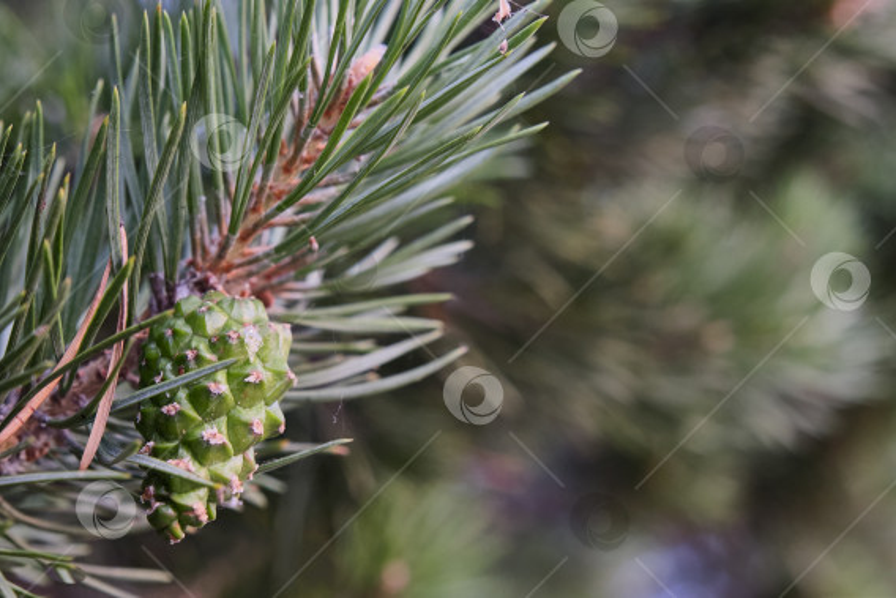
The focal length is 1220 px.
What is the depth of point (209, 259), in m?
0.22
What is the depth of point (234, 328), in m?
0.19
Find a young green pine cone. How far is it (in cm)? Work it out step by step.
Pixel: (210, 404)
Opposite edges: (175, 540), (235, 297)
Size in pixels = sqrt((235 - 175)^2 + (540 - 297)^2) = 250 px
True size: about 4.0 cm
Distance = focal length * true size / size in pixels = 1220 * 4.0 / 250 = 19.5 cm
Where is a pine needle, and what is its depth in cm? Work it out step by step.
Pixel: (114, 365)
Opposite edges: (82, 469), (126, 232)
Size in pixels = sqrt((126 - 82)^2 + (469 - 232)^2) = 241 px
True size: about 3.7 cm
Distance = focal length * true size / size in pixels = 1220 * 3.7 / 241 = 18.7 cm
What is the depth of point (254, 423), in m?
0.20
